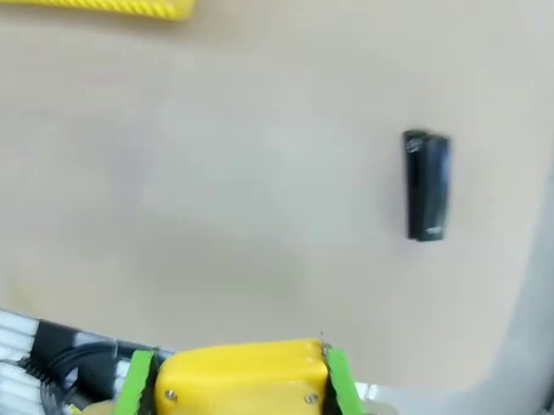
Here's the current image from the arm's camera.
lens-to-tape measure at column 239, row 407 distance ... 11.9 centimetres
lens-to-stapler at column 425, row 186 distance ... 43.6 centimetres
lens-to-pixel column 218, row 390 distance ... 11.6 centimetres
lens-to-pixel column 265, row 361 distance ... 12.4 centimetres
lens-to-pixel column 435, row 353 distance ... 51.0 centimetres
